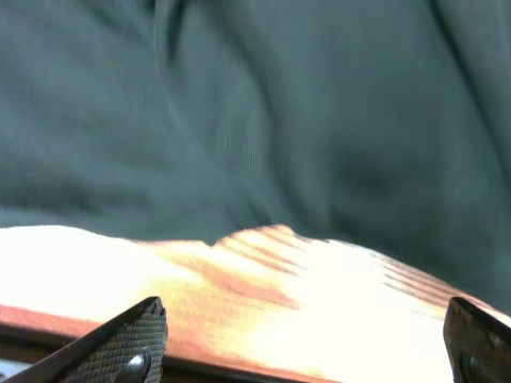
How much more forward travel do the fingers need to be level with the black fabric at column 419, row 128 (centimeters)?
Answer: 12.9 cm
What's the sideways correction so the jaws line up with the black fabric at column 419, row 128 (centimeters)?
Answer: right: 6.6 cm
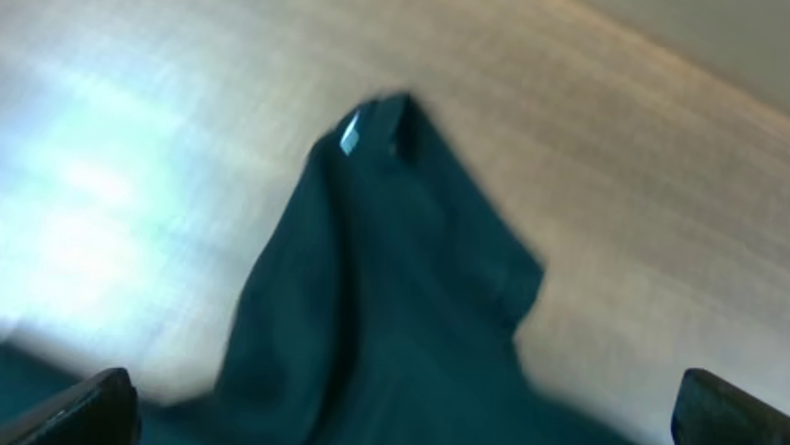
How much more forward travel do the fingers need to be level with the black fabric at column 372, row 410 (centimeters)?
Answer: 13.9 cm
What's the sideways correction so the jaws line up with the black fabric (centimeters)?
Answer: left: 1.9 cm
